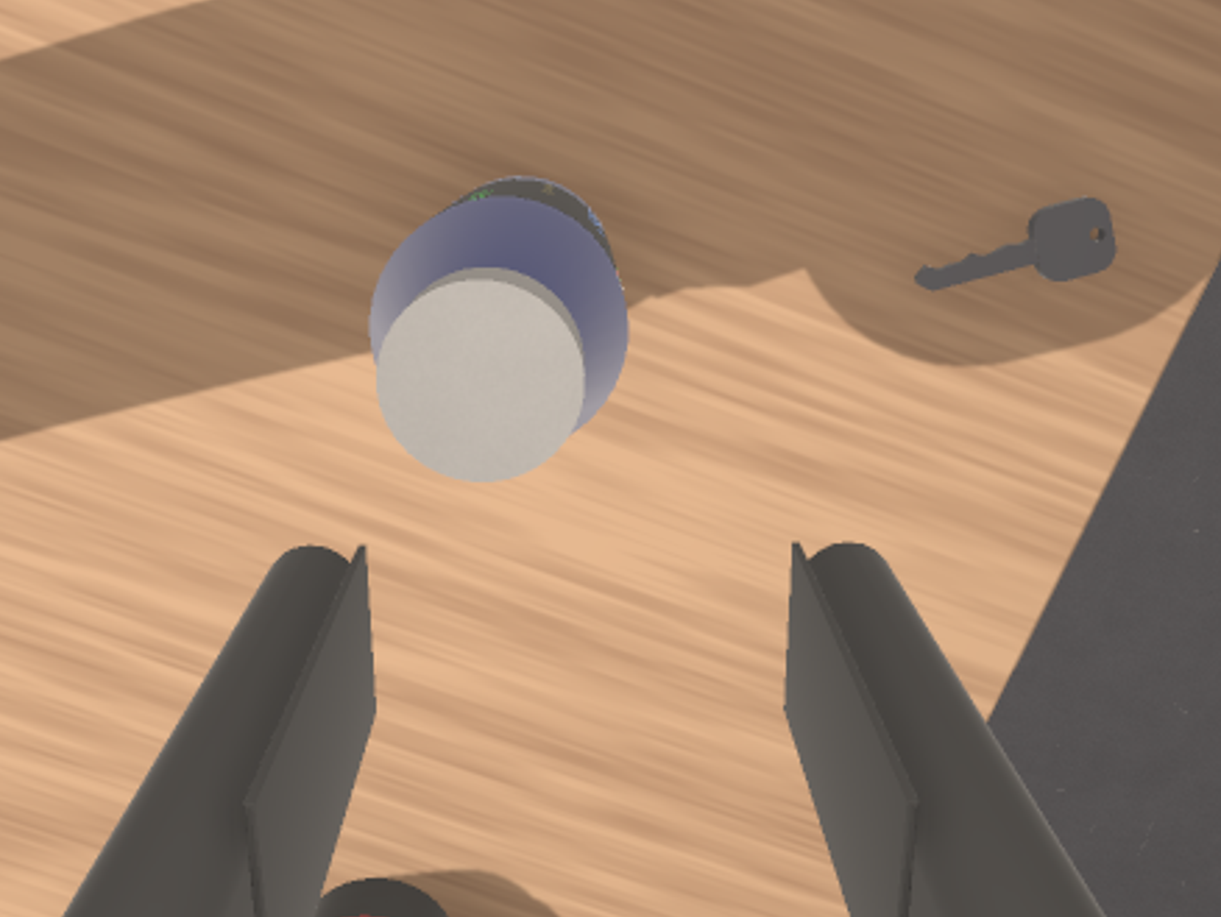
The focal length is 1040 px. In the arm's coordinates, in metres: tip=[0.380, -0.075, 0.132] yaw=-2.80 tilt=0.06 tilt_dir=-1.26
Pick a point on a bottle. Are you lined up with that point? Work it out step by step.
Bottle: pixel (497, 330)
Where the gripper would land: (576, 349)
Error right in the image ≈ -0.012 m
Error up in the image ≈ 0.030 m
Image right, in the arm's axes = (cos(yaw), sin(yaw)) = (cos(-2.80), sin(-2.80)) = (-0.942, -0.335)
Image up, in the arm's axes = (-sin(yaw), cos(yaw)) = (0.335, -0.942)
Move = error right × image right + error up × image up = -0.012 × (-0.942, -0.335) + 0.030 × (0.335, -0.942) = (0.021, -0.024) m
Target = tip + move = (0.380, -0.075) + (0.021, -0.024) = (0.401, -0.099) m
Length of the move = √(0.021² + (-0.024)²) = 0.032 m
Lined up (within 0.02 m)? 0.032 ≥ 0.02, so no
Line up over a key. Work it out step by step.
Key: pixel (1043, 249)
Where the gripper would land: (576, 349)
Error right in the image ≈ 0.118 m
Error up in the image ≈ 0.026 m
Image right, in the arm's axes = (cos(yaw), sin(yaw)) = (cos(-2.80), sin(-2.80)) = (-0.942, -0.335)
Image up, in the arm's axes = (-sin(yaw), cos(yaw)) = (0.335, -0.942)
Move = error right × image right + error up × image up = 0.118 × (-0.942, -0.335) + 0.026 × (0.335, -0.942) = (-0.102, -0.064) m
Target = tip + move = (0.380, -0.075) + (-0.102, -0.064) = (0.278, -0.139) m
Length of the move = √((-0.102)² + (-0.064)²) = 0.120 m
Lined up to begin with (within 0.02 m)? 0.120 ≥ 0.02, so no
